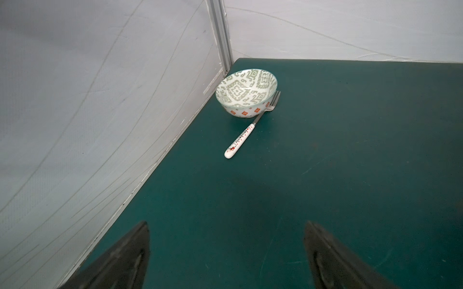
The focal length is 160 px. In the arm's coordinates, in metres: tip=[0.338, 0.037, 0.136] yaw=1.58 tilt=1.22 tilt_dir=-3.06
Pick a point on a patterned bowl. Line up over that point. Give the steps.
Patterned bowl: at (246, 94)
Spot straight below the gripper: (251, 263)
Gap right in the picture ≈ 0.019 m (as if seen from straight overhead; perspective puts the point's pixel left of the landing spot)
Gap up in the picture ≈ 0.297 m
Picture right, in the arm's axes = (cos(yaw), sin(yaw)) = (cos(1.58), sin(1.58)) = (-0.009, 1.000)
Picture up, in the arm's axes = (-sin(yaw), cos(yaw)) = (-1.000, -0.009)
Move = gap right × picture right + gap up × picture up = 0.019 × (-0.009, 1.000) + 0.297 × (-1.000, -0.009) = (-0.297, 0.016) m
New position = tip + move = (0.338, 0.037) + (-0.297, 0.016) = (0.041, 0.053) m
Distance to move = √((-0.297)² + 0.016²) = 0.297 m
Lined up before the move (within 0.02 m)? 0.297 ≥ 0.02, so no
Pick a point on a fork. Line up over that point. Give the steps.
Fork: at (240, 140)
Spot straight below the gripper: (251, 263)
Gap right in the picture ≈ -0.002 m
Gap up in the picture ≈ 0.169 m
Picture right, in the arm's axes = (cos(yaw), sin(yaw)) = (cos(1.58), sin(1.58)) = (-0.009, 1.000)
Picture up, in the arm's axes = (-sin(yaw), cos(yaw)) = (-1.000, -0.009)
Move = gap right × picture right + gap up × picture up = -0.002 × (-0.009, 1.000) + 0.169 × (-1.000, -0.009) = (-0.169, -0.004) m
New position = tip + move = (0.338, 0.037) + (-0.169, -0.004) = (0.169, 0.033) m
Distance to move = √((-0.169)² + (-0.004)²) = 0.169 m
Lined up before the move (within 0.02 m)? 0.169 ≥ 0.02, so no
